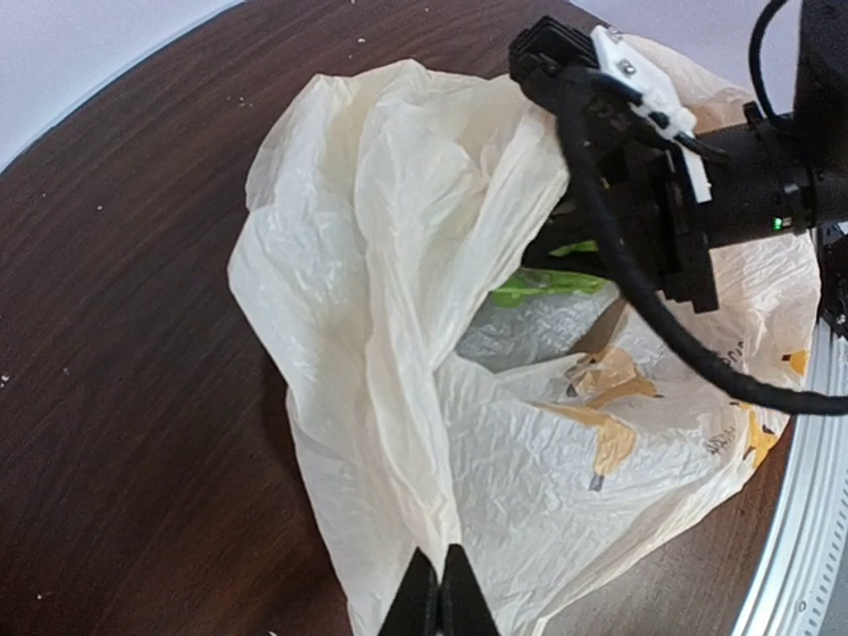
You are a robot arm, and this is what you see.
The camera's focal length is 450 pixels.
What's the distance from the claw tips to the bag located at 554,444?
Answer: 6.7cm
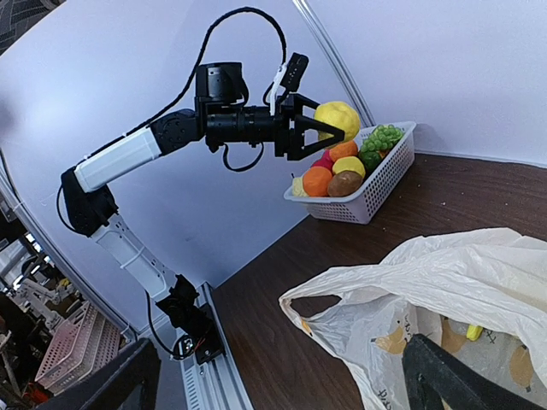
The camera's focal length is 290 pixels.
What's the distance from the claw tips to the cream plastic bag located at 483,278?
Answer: 24.4cm
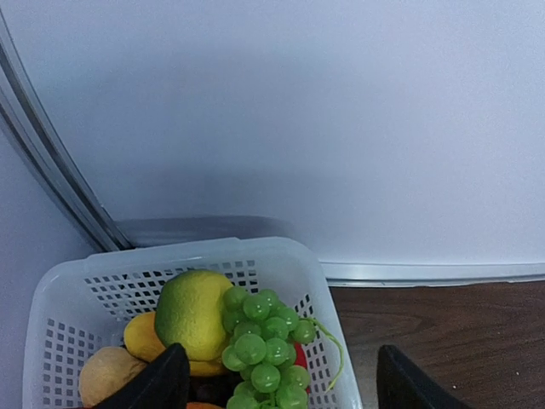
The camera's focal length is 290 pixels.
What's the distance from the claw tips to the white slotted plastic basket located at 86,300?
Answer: 24.0cm
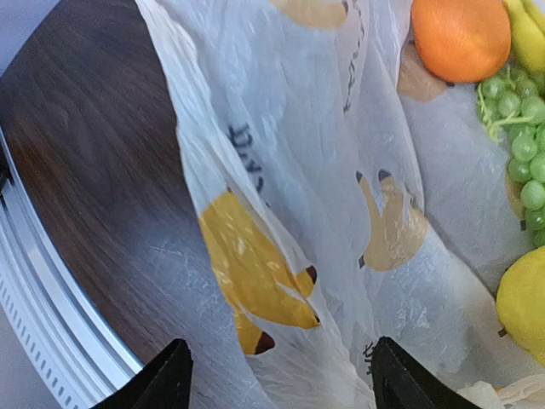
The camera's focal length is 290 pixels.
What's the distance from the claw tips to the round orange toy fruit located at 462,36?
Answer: 19.3cm
